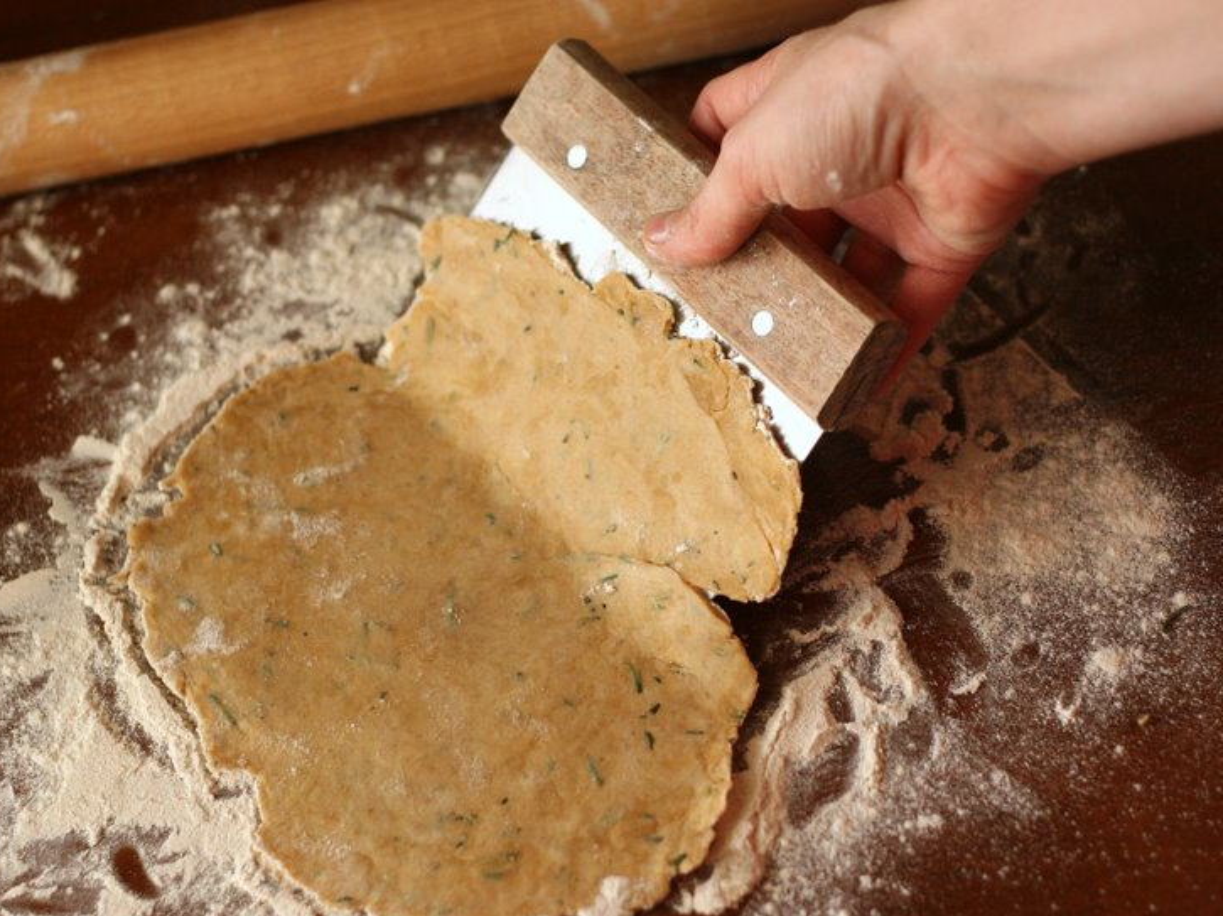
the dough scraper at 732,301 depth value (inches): 23
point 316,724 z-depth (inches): 24
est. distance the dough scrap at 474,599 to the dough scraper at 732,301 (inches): 5
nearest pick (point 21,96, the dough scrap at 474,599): dough scrap at 474,599
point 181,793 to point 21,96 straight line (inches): 11
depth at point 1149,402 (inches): 26
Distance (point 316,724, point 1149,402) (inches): 12
